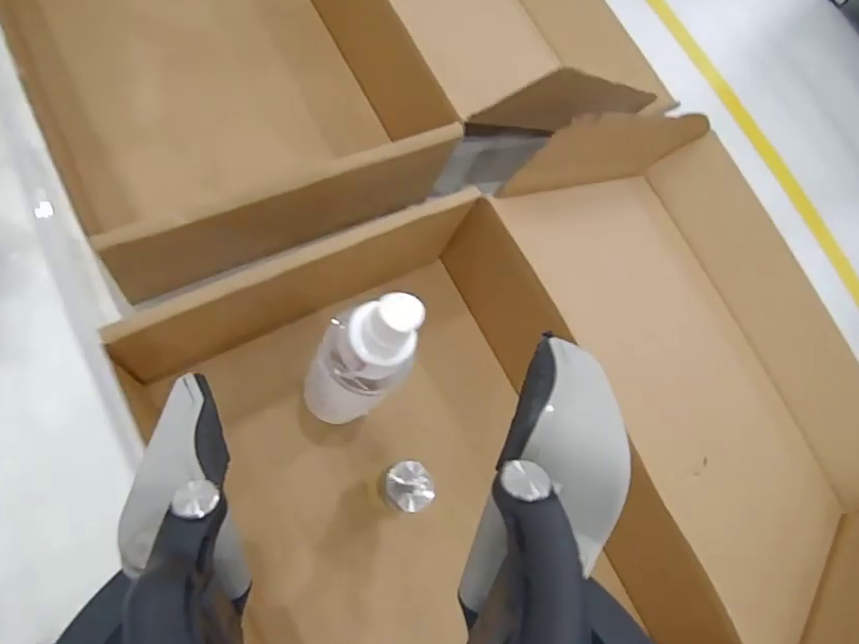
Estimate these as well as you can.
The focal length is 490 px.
Prompt: is a 2 inches opening between the fingers too small for the disc? Return JSON.
Response: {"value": false}

Prompt: in the photo, does the bottle have to go down or up to get to the disc? Return JSON.
Response: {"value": "down"}

